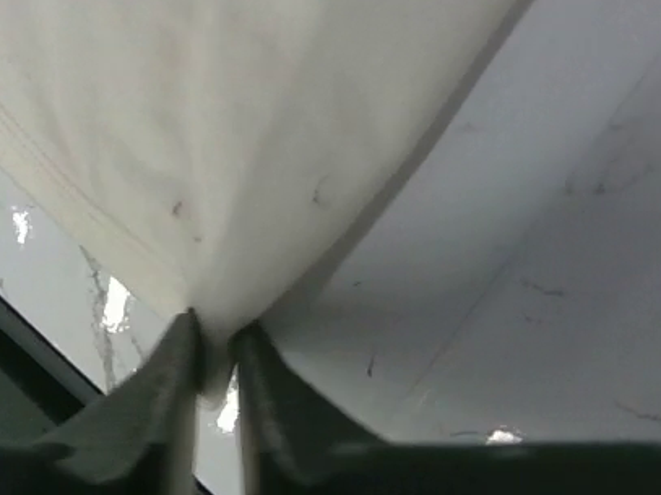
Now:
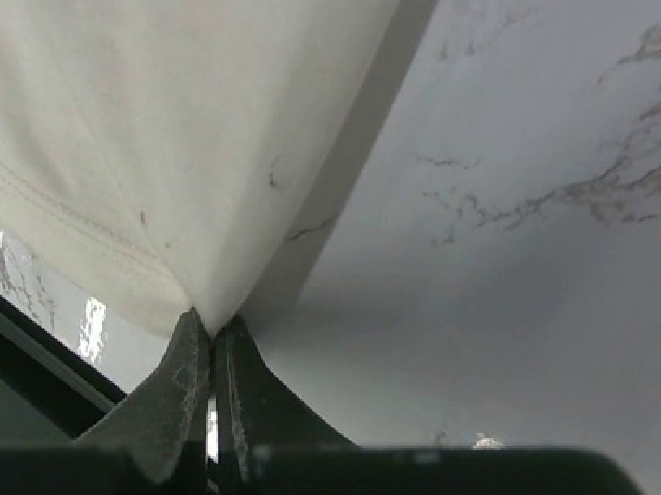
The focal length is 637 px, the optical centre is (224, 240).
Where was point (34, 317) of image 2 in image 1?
hidden
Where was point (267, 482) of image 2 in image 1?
on the gripper
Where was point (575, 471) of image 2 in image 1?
on the gripper
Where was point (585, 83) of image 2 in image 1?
out of view
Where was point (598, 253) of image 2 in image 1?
out of view
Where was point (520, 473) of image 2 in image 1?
on the gripper
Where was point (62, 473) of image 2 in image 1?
on the gripper
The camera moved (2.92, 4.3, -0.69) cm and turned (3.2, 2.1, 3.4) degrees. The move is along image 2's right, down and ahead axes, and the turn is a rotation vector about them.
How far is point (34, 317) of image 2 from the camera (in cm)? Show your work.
In image 1: hidden, so can't triangulate
Estimated depth ≈ 19.7 cm
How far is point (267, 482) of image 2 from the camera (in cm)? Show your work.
In image 1: it moves with the camera, so can't triangulate
Estimated depth ≈ 3.4 cm
